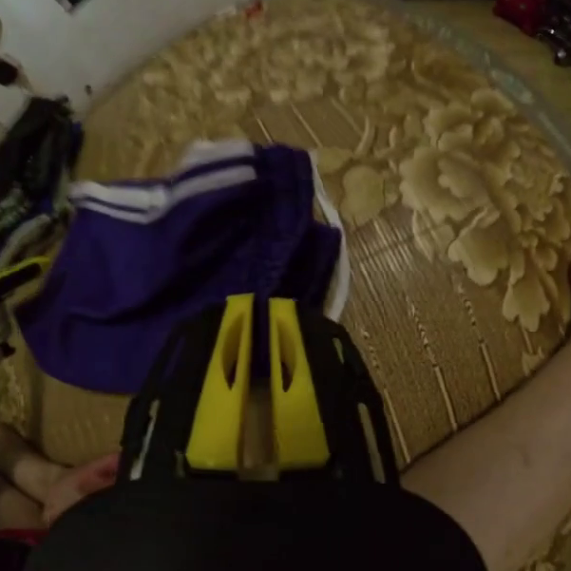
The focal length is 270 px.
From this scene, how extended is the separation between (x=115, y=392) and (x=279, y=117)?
433 millimetres

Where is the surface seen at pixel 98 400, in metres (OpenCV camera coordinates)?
(-0.279, 0.167, 0.311)

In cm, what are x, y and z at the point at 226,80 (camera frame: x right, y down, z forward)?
(-9.6, -36.5, 38.9)

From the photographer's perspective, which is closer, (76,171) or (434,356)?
(434,356)

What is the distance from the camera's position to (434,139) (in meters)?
0.26

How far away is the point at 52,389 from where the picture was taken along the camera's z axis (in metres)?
0.35

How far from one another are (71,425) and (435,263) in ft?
1.88

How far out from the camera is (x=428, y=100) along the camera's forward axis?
273 mm

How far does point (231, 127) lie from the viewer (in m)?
0.35

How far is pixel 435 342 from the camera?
0.22m

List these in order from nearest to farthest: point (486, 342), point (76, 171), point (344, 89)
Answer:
point (486, 342)
point (344, 89)
point (76, 171)

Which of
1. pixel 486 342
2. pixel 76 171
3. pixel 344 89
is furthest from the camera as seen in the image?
pixel 76 171

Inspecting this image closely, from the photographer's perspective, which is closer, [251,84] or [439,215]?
[439,215]

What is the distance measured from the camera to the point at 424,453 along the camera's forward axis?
0.20 m

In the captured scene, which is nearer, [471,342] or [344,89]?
[471,342]

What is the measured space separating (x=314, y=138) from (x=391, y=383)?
0.28 meters

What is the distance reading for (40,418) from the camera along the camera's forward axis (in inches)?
13.68

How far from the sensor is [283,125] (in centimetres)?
32.1

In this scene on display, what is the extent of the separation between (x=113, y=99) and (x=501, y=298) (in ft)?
2.96

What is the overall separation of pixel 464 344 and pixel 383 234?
0.425 feet

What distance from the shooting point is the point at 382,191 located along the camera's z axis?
0.26 m

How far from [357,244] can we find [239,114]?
27.1 cm

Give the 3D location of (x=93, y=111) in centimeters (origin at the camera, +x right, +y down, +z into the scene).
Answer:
(-53.7, -51.8, 55.4)
